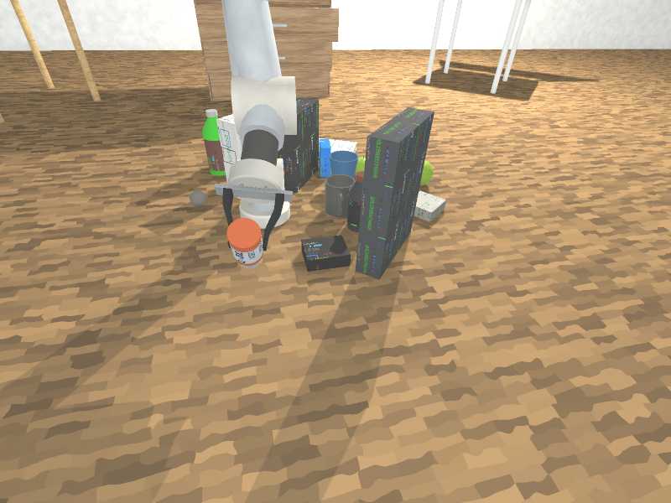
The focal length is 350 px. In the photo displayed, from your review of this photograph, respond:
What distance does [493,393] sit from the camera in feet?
1.670

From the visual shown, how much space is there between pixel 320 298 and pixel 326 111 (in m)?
1.180

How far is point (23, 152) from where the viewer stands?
3.684 ft

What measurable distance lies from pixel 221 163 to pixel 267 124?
53.0cm

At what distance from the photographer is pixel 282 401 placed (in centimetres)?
48.8

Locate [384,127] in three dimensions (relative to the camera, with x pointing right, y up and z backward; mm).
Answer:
(81, 206, -583)

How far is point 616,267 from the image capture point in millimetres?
751

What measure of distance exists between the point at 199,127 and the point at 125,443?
3.913 feet

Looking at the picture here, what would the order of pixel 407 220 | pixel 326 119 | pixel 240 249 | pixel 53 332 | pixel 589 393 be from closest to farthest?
pixel 240 249 < pixel 589 393 < pixel 53 332 < pixel 407 220 < pixel 326 119

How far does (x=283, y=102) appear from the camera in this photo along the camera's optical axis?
0.551m

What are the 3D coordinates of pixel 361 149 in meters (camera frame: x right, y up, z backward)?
(0.090, 0.357, -1.234)

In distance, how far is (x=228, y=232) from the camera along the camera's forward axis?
1.467ft

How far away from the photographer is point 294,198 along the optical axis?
0.944 m

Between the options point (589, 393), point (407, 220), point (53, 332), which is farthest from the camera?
point (407, 220)

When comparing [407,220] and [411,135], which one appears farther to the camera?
[407,220]

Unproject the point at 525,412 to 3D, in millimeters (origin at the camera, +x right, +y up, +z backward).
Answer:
(264, -223, -488)

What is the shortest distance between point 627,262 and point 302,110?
0.823m

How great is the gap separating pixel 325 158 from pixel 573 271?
674 mm

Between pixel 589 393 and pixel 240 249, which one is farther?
pixel 589 393

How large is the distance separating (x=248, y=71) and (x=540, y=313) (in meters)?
0.650

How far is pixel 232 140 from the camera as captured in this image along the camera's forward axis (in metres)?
0.890

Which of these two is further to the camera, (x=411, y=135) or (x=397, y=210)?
(x=397, y=210)

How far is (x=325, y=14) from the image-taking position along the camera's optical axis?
1411 millimetres
